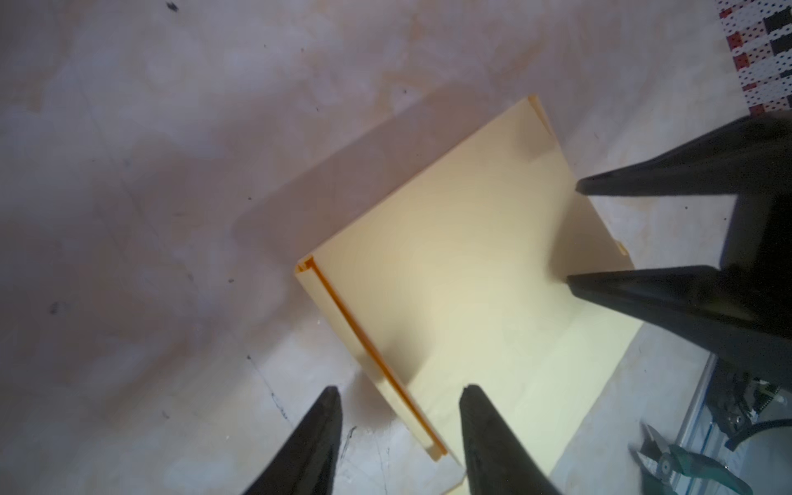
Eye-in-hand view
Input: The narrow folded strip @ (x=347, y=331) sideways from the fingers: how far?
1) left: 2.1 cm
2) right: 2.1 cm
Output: 1
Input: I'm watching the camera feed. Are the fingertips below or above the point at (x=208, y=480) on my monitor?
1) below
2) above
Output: 2
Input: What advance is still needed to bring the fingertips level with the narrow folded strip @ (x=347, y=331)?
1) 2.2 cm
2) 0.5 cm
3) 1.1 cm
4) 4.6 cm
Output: 1
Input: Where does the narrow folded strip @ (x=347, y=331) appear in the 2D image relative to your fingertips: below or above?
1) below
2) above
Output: 2
